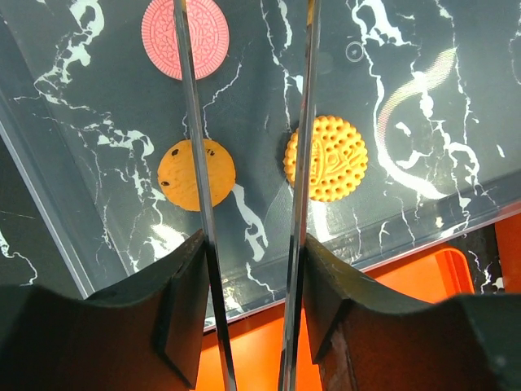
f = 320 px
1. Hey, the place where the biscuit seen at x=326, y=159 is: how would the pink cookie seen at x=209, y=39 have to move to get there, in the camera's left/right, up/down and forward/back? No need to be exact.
right by 0.06 m; down by 0.06 m; forward by 0.01 m
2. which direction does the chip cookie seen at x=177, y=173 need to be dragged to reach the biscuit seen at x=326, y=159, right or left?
right
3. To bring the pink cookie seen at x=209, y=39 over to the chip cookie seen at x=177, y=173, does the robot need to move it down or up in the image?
down
